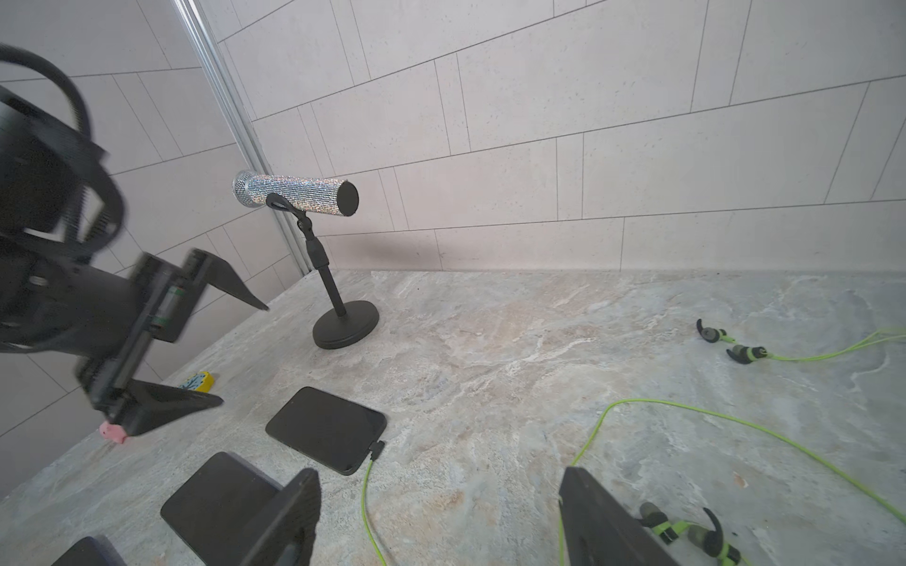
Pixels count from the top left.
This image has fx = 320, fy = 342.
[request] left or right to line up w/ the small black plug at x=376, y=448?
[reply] Hmm, left.
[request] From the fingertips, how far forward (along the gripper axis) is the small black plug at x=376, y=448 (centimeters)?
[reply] Something like 17.5 centimeters.
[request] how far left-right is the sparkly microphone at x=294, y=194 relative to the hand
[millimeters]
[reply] Roughly 193 millimeters to the left.
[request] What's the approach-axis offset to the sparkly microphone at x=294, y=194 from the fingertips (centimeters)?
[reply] 36.5 centimeters.
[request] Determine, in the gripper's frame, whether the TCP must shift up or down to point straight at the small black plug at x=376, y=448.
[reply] Shift down.
